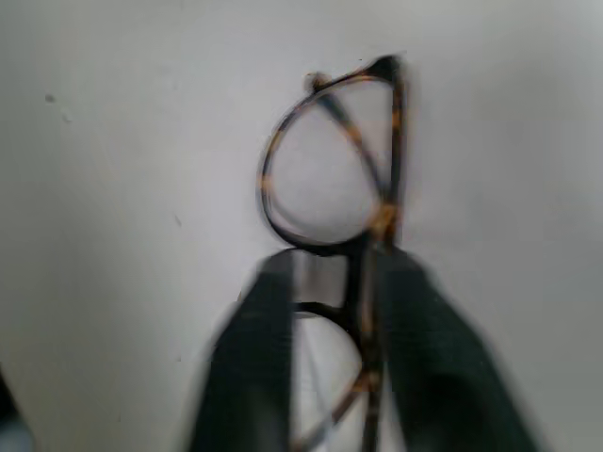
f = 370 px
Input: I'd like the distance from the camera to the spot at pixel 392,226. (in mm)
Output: 103
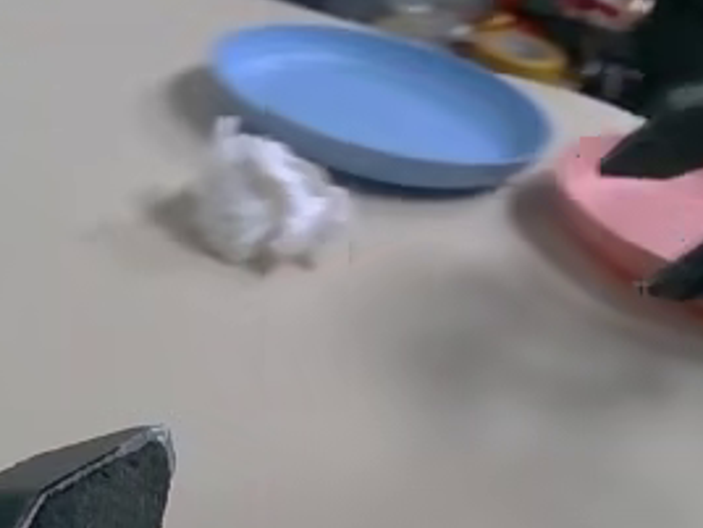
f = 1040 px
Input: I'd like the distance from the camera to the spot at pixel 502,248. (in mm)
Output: 480
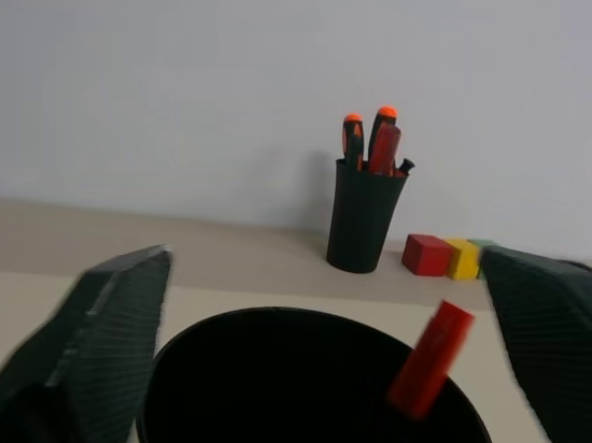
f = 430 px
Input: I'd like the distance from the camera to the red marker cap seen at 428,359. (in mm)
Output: 130
